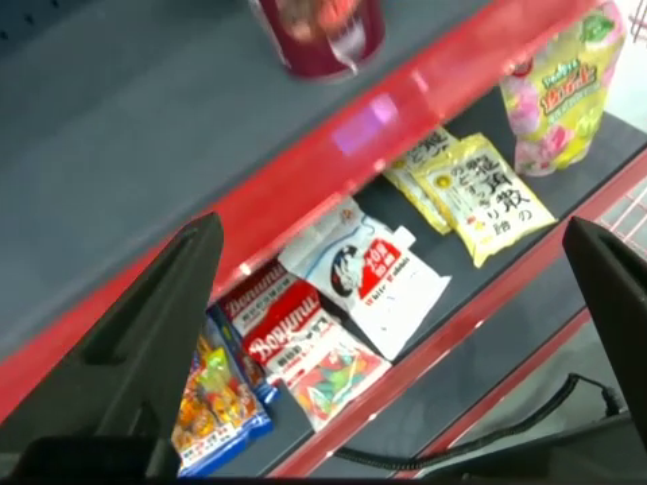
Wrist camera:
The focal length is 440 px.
d_depth(the surface at (546, 146), the surface at (18, 77)): 21.3 cm
the surface at (142, 123)/the surface at (460, 31) farther from lens: The surface at (142, 123)
the surface at (262, 73) distance to camera: 26.6 cm
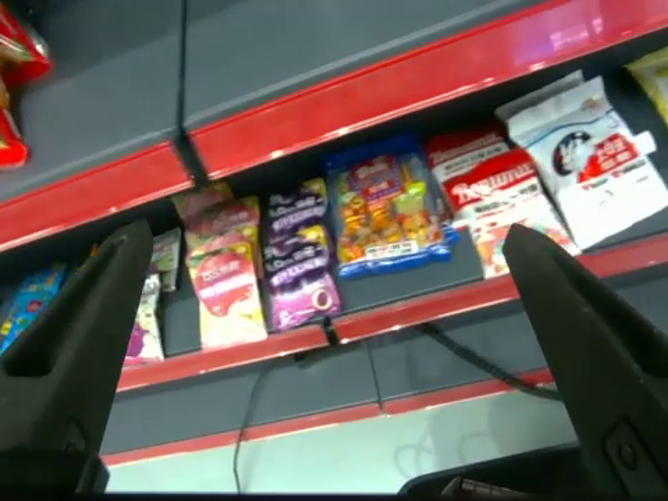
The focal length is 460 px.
the surface at (171, 365)/the surface at (206, 457) farther from lens: The surface at (206, 457)
the surface at (294, 434) distance to camera: 107.7 cm
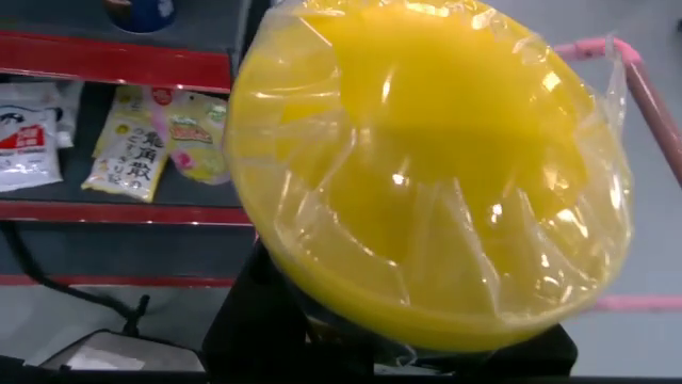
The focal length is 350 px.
the surface at (233, 15)/the surface at (185, 162) farther from lens: The surface at (185, 162)
the surface at (90, 299) distance to camera: 101.9 cm
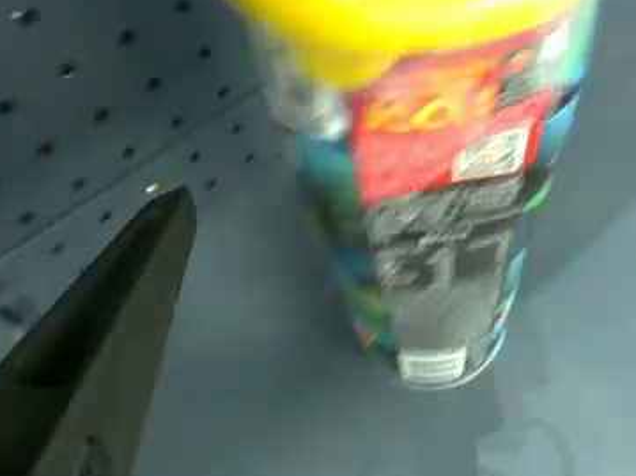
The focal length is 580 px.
the surface at (339, 43)/the surface at (417, 153) farther from lens: The surface at (417, 153)
the surface at (395, 464) distance to camera: 23.4 cm
